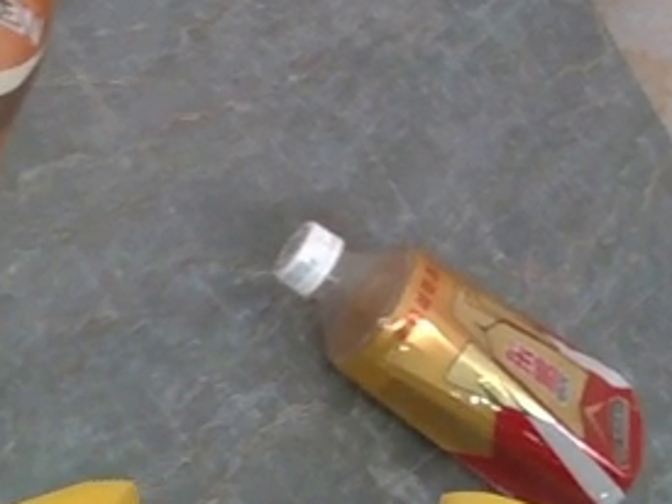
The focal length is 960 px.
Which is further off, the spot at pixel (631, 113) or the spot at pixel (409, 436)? The spot at pixel (631, 113)
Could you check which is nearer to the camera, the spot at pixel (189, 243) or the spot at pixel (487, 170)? The spot at pixel (189, 243)
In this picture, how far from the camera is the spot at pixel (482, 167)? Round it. Approximately 57cm
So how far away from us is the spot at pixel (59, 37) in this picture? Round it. Approximately 44cm
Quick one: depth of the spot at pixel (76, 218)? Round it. Approximately 41cm
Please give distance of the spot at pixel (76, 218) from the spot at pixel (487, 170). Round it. Approximately 26cm
